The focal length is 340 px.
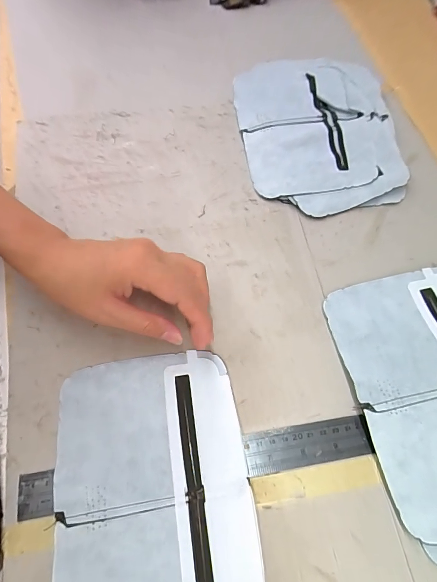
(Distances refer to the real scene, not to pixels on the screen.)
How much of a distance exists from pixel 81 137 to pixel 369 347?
359 millimetres

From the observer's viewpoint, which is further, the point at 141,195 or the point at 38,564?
the point at 141,195

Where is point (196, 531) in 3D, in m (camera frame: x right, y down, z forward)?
(-0.015, 0.165, 0.223)

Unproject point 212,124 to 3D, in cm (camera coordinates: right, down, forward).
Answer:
(-0.6, -18.7, 39.0)

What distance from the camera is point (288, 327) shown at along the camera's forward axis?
289 mm

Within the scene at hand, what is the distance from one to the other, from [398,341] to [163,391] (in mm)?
198

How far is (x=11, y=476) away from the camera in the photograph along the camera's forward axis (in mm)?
233

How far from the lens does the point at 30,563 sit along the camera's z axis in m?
0.21

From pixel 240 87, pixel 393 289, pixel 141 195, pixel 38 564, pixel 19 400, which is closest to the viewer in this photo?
pixel 38 564

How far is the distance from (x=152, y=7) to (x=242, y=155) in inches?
11.81

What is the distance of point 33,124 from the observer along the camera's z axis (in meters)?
0.38

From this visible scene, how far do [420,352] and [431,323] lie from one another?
31mm

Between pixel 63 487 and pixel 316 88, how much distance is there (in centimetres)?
46.1

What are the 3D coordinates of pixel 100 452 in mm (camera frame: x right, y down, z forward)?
(-87, 118, 242)

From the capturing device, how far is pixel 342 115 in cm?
38.1

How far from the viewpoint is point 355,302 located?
0.30m

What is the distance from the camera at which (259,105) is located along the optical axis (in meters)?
0.39

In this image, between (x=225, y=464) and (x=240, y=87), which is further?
(x=240, y=87)

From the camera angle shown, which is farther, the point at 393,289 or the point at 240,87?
the point at 240,87

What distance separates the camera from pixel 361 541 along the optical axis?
0.22 m

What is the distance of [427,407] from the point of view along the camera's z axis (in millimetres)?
251

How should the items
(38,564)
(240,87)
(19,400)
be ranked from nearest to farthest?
(38,564) < (19,400) < (240,87)

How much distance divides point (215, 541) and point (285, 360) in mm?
138
